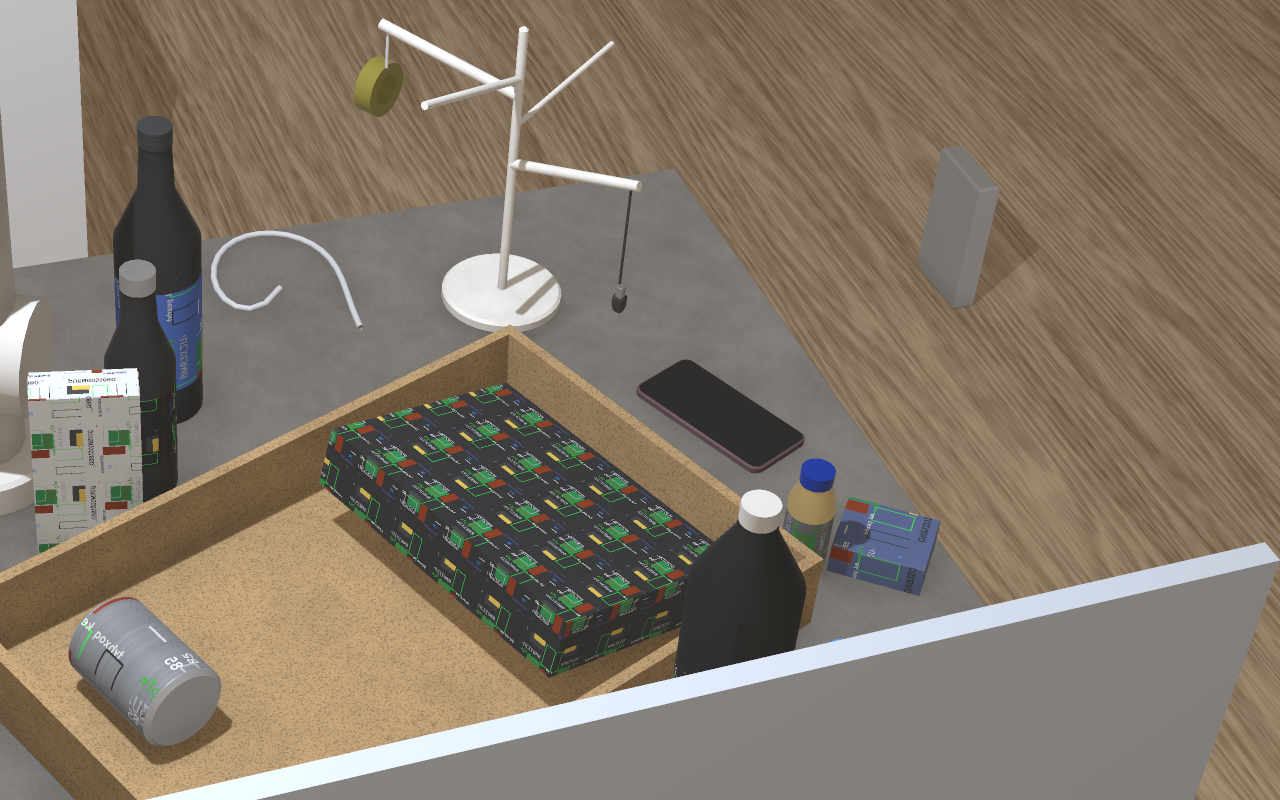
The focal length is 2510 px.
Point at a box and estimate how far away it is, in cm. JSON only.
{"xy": [519, 523], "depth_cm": 209.4}
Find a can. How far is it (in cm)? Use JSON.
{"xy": [144, 671], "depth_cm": 194.8}
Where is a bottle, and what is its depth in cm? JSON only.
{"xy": [812, 506], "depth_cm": 216.1}
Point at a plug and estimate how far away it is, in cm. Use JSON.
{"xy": [619, 298], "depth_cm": 238.8}
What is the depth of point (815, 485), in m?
2.150
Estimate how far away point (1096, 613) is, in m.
1.761
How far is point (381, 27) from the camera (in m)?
2.373
